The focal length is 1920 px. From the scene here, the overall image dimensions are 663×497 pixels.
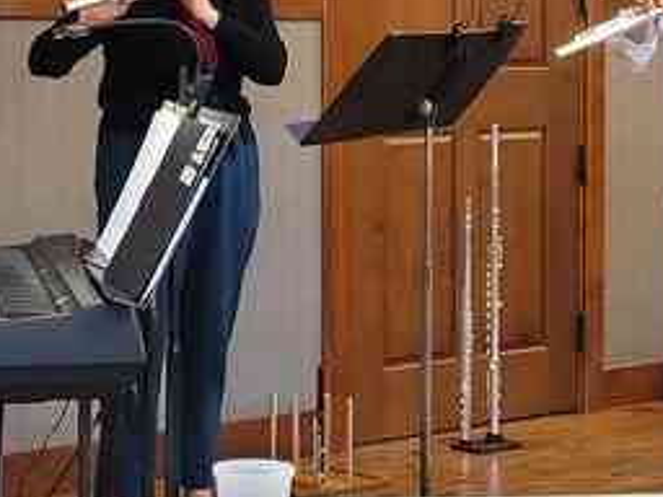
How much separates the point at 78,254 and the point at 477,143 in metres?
2.39

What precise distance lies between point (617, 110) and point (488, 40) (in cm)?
222

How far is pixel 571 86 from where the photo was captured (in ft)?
17.8

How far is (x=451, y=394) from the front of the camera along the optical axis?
5205 millimetres

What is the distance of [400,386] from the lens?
16.7ft

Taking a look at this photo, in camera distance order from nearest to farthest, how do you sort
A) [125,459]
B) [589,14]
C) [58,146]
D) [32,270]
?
[32,270] < [125,459] < [58,146] < [589,14]

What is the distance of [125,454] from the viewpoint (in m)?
3.50

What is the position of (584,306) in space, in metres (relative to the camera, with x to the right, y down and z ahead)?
(0.72, 0.16, 5.48)

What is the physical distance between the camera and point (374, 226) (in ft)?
16.5

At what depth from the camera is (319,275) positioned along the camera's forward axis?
4887mm

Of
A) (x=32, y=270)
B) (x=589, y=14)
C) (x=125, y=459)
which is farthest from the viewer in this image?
(x=589, y=14)

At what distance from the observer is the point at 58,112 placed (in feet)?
14.2

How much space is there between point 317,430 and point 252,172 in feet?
3.64

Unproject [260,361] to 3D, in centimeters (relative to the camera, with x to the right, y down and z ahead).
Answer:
(-18, 28, 476)

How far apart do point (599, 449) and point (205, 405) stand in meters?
1.59

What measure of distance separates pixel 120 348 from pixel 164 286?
712 millimetres

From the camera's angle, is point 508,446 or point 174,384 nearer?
point 174,384

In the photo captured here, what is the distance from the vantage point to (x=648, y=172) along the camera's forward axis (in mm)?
5615

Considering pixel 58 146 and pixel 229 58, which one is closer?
pixel 229 58

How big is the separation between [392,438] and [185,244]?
1.60m

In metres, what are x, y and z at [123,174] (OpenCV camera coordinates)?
(-0.40, -0.14, 3.69)

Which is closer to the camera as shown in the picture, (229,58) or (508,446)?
(229,58)

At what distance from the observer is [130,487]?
3541mm
